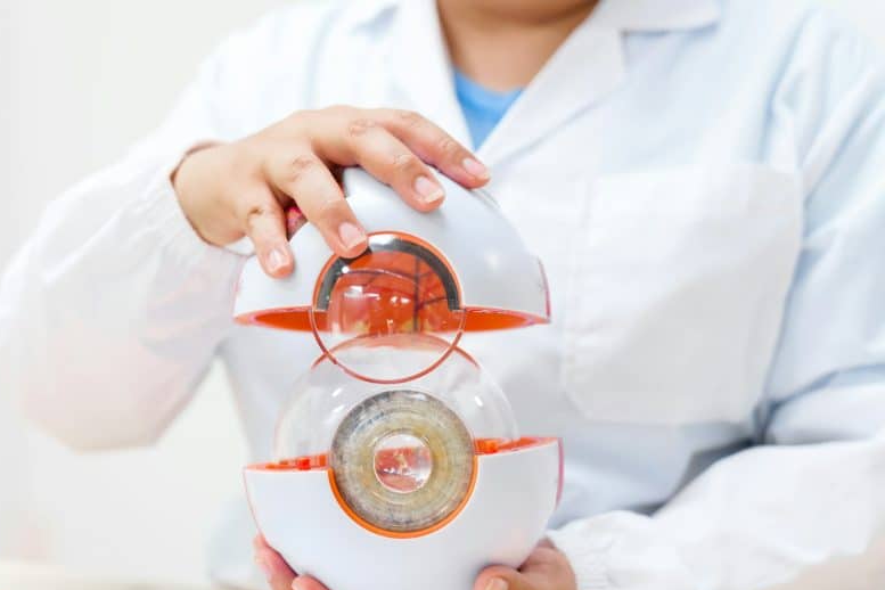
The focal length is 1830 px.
**Question:** What would the upper half of eye model near x=403, y=277 measure tip to tip? Give it in m.
**Answer:** I'd say 0.145 metres.

**Question:** Would you mind estimating how wide the transparent plastic dome near x=395, y=429 is? Give it in m.
**Answer:** 0.112 metres wide.

